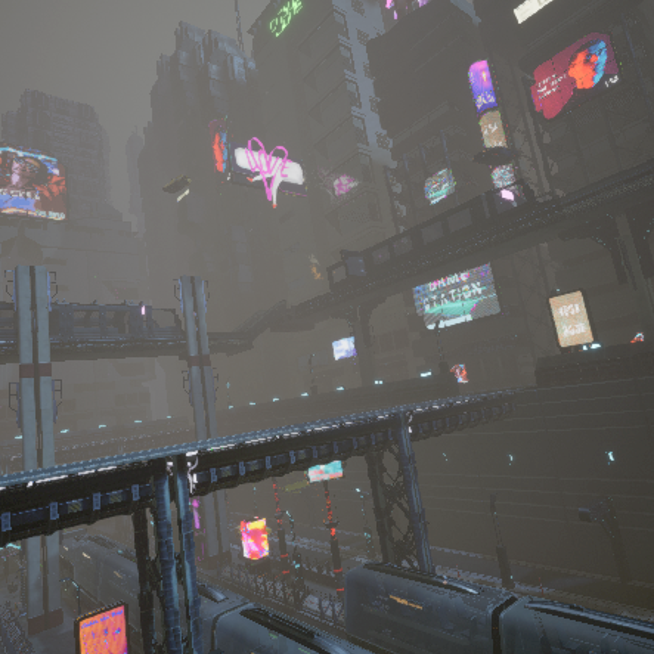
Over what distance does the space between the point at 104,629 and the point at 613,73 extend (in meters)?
55.8

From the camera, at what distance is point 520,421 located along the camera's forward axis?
1387 inches

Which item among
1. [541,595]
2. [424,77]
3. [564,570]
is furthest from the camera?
[424,77]

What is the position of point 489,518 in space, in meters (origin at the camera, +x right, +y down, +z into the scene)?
(12.21, 14.57, 37.14)

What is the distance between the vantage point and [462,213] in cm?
4278

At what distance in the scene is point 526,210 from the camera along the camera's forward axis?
35.4m

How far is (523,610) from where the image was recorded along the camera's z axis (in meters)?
18.8

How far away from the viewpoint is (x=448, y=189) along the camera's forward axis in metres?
50.0

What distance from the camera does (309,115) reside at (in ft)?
249

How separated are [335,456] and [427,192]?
121 feet

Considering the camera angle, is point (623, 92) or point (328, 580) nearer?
point (328, 580)

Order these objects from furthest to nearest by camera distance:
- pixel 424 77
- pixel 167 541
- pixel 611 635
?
pixel 424 77 → pixel 611 635 → pixel 167 541

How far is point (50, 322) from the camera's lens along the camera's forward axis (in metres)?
42.4

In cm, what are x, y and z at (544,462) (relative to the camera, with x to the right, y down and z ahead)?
(1502, 945, 3426)

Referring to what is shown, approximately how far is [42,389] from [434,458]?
32362 mm

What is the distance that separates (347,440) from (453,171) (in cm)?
3853

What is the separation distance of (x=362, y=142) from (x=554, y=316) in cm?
4512

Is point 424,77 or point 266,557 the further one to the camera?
point 424,77

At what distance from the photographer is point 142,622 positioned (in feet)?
60.6

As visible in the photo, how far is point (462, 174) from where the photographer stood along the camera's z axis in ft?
171

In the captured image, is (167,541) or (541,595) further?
(541,595)

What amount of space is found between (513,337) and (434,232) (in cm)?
1466

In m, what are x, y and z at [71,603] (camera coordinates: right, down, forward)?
(-22.46, 24.15, 40.40)
